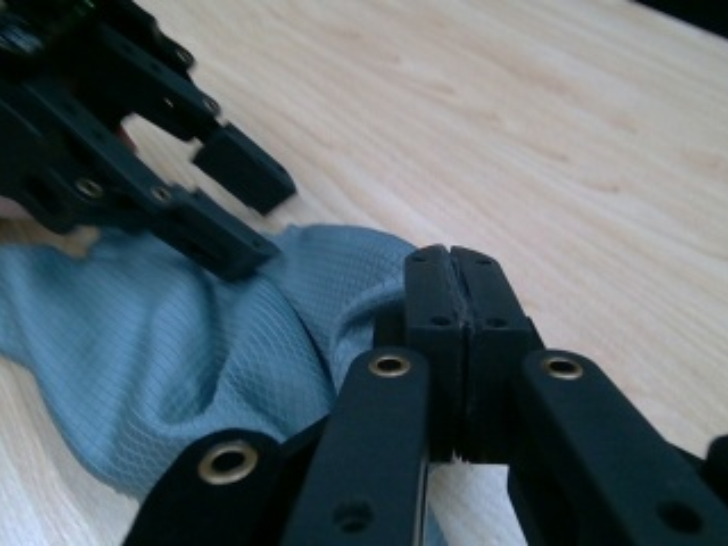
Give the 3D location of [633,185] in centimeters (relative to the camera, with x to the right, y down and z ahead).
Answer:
(14.4, -4.7, 25.1)

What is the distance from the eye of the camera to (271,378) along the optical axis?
0.525 ft

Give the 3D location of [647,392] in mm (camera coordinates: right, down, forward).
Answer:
(106, 45, 175)

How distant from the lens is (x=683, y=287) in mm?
207

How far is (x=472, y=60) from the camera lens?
0.333 m

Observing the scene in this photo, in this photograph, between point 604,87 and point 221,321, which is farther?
point 604,87

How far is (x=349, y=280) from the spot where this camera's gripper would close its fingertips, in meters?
0.064

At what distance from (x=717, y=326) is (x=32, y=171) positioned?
244mm

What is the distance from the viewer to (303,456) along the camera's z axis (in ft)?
0.213

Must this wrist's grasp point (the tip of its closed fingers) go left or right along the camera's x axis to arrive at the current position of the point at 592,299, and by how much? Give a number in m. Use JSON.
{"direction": "right", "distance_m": 0.079}

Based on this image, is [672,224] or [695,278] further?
[672,224]

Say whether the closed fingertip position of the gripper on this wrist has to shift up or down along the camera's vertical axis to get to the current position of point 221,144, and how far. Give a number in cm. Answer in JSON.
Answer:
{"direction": "up", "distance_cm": 5.8}

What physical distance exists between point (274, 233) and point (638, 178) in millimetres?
193

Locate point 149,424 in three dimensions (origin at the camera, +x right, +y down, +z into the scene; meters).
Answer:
(-0.057, 0.040, 0.137)

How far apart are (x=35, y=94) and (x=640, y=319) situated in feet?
0.730

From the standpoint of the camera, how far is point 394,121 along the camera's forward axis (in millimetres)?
284

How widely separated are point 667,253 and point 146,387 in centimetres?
22.2

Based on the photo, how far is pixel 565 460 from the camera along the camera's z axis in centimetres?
5.6

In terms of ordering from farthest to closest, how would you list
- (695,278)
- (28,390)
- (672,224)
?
(672,224)
(695,278)
(28,390)

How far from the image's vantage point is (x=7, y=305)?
18.5cm

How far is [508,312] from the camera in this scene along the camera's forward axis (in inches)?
3.26

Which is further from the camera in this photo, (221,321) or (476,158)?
(476,158)

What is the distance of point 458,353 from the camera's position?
8.0 centimetres

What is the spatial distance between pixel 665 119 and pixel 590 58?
0.259 feet

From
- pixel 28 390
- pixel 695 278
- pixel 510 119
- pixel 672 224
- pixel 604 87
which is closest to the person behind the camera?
pixel 28 390

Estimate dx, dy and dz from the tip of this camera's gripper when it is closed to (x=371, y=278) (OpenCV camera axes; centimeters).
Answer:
(-1.6, -0.5, 5.4)

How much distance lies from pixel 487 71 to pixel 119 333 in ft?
0.886
